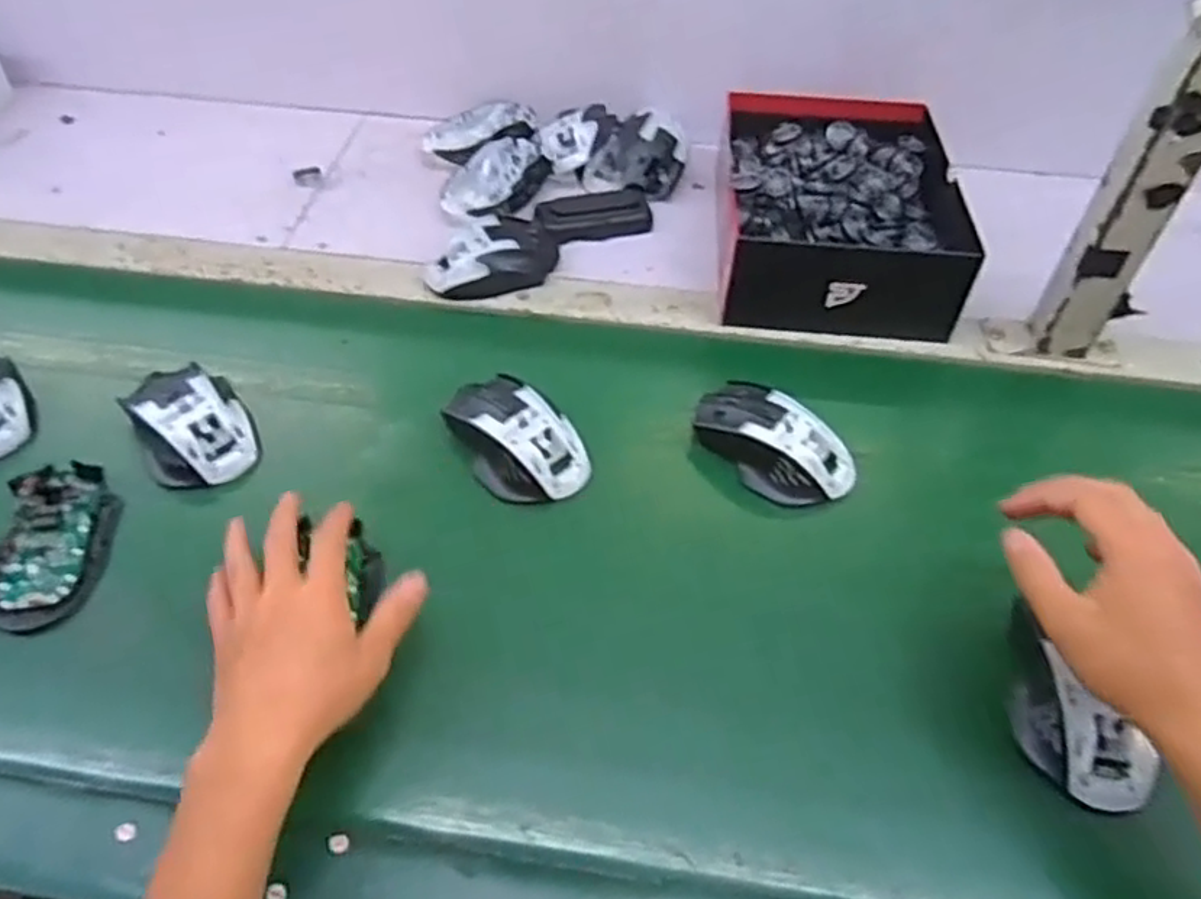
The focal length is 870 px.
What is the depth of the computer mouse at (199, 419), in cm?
61.2
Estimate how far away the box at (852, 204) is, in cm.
74.4
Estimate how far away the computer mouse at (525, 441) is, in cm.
60.5
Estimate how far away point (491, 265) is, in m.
0.726
